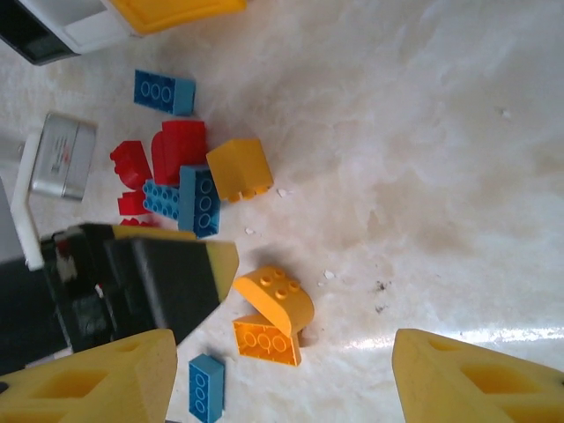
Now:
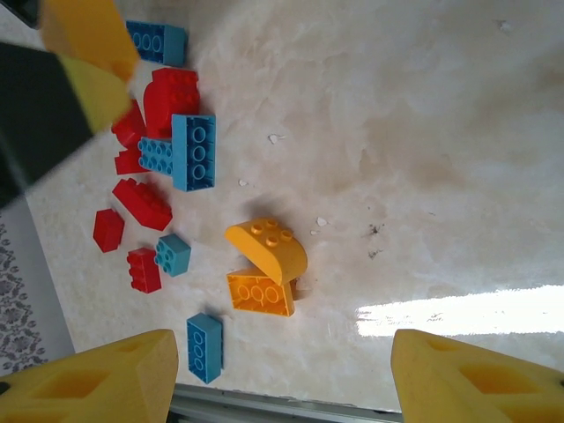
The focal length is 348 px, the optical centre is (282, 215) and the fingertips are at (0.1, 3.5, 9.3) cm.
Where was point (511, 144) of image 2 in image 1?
[513, 218]
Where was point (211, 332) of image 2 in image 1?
[213, 375]
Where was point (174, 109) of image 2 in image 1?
[182, 158]
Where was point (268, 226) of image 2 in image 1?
[276, 276]
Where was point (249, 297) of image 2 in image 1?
[256, 344]
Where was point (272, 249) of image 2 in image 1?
[281, 301]
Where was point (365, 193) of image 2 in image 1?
[373, 251]
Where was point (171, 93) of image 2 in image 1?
[180, 143]
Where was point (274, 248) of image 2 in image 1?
[283, 301]
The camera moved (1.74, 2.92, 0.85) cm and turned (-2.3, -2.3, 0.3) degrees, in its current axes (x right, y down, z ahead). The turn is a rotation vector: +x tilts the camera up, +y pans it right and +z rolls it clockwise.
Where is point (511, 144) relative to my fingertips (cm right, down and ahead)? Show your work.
In image 1: (513, 218)
Lens distortion: small
Corrected for the turn = (513, 218) rotated by (2.3, 2.3, -0.3) degrees = (534, 203)
Parallax in y = 203 - 144 = 59 px
Pixels from centre = 203 - 215 = -12 px
Depth = (focal length * move down - pixels from centre * move ahead) / parallax = (348 * 2.92 - (-12) * 0.85) / 59 = (1016.16 - (-10.2)) / 59 = 1026.36 / 59 = 17.4 cm
Right of the camera ≈ 11.6 cm
Down from the camera ≈ -3.6 cm
Offset = (right, down, depth) - fingertips = (11.6, -3.6, 17.4) - (0.1, 3.5, 9.3) = (11.5, -7.1, 8.1) cm
Between the fingers? no
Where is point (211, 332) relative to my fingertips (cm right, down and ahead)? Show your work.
In image 1: (213, 375)
Lens distortion: small
Corrected for the turn = (213, 375) rotated by (2.3, 2.3, -0.3) degrees = (229, 358)
Parallax in y = 358 - 332 = 26 px
Pixels from centre = 358 - 215 = 143 px
Depth = (focal length * move down - pixels from centre * move ahead) / parallax = (348 * 2.92 - 143 * 0.85) / 26 = (1016.16 - 121.55) / 26 = 894.61 / 26 = 34.4 cm
Right of the camera = (x - centre x) * depth / focal length = (211 - 282) * 34.4 / 348 = -7.0 cm
Down from the camera = (y - centre y) * depth / focal length = (332 - 215) * 34.4 / 348 = 11.6 cm
Offset = (right, down, depth) - fingertips = (-7.0, 11.6, 34.4) - (0.1, 3.5, 9.3) = (-7.1, 8.1, 25.1) cm
Between the fingers? no
